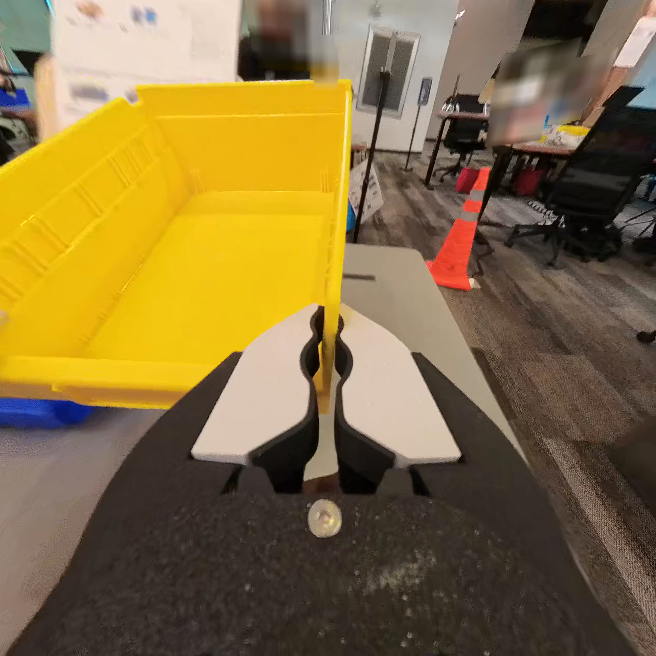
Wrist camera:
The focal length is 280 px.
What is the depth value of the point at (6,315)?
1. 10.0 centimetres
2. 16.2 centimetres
2.
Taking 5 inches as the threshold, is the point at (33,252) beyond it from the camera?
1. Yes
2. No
1.
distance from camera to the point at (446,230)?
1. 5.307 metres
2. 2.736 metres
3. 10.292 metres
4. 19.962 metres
2.
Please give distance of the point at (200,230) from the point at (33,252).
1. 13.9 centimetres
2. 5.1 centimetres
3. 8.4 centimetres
1.
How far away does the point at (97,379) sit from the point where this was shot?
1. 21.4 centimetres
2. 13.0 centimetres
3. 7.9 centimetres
2.
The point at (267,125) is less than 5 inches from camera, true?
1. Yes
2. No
2.
